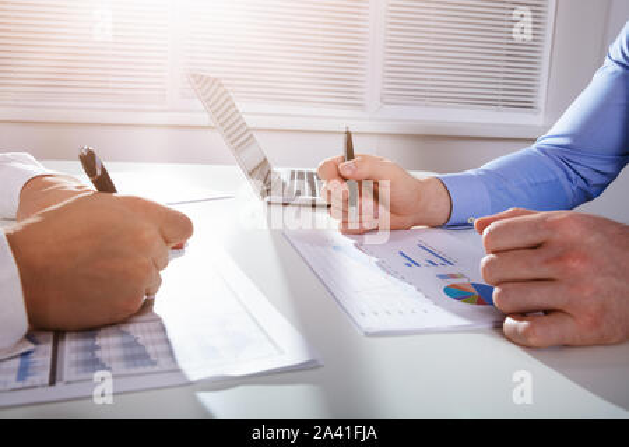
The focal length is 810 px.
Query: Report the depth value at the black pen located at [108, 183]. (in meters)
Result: 0.683
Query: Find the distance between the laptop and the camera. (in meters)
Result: 1.046
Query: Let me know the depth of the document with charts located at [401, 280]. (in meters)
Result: 0.692
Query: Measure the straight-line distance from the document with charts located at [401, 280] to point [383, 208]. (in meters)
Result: 0.201
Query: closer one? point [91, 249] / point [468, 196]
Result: point [91, 249]
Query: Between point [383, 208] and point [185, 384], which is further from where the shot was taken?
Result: point [383, 208]
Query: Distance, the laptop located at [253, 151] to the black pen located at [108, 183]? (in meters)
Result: 0.380
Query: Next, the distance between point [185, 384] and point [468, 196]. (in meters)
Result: 0.513
